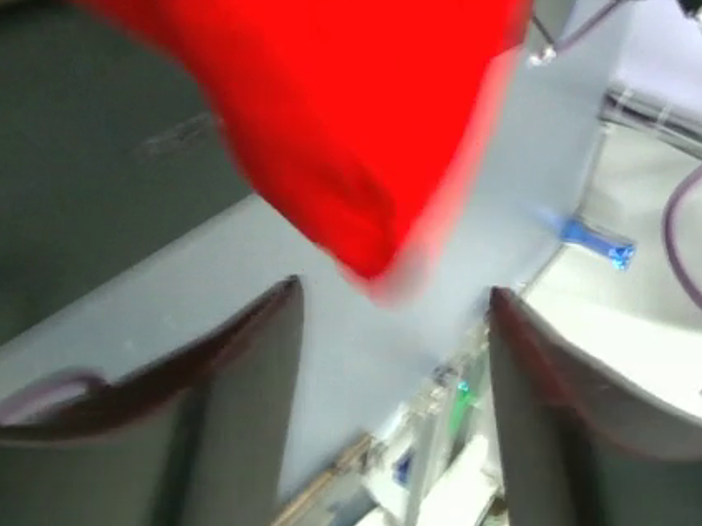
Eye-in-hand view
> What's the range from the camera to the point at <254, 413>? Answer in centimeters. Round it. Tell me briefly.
The point at <254, 413> is at a depth of 11 centimeters.
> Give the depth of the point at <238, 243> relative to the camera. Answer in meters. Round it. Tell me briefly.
The range from the camera to the point at <238, 243> is 0.36 meters.
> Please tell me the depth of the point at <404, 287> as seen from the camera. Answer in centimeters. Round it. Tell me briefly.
The point at <404, 287> appears at a camera distance of 57 centimeters.
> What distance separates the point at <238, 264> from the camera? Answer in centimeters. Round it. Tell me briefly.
The camera sees the point at <238, 264> at a depth of 36 centimeters.
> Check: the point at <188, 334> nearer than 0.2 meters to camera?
no
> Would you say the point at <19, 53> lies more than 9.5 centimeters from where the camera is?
yes
